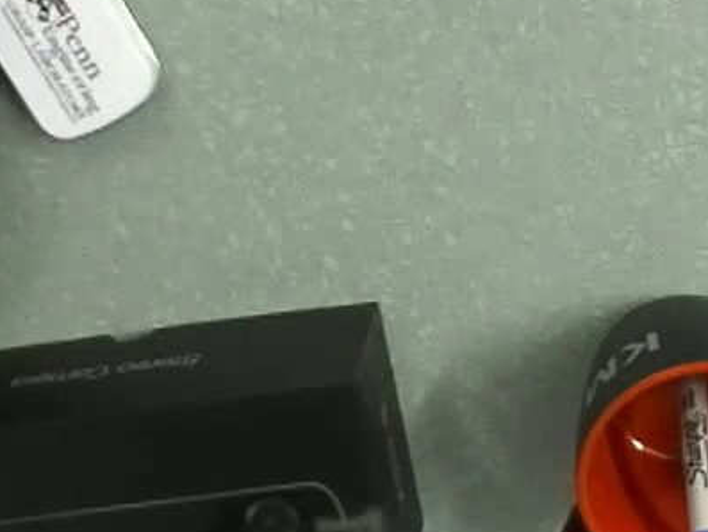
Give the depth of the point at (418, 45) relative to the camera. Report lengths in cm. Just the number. 48.2
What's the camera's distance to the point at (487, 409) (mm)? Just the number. 527
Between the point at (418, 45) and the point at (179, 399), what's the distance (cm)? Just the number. 15.2
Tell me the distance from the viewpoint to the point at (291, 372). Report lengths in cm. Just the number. 46.6
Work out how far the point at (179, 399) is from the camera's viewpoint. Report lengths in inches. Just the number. 18.2
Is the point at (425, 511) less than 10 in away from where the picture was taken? No
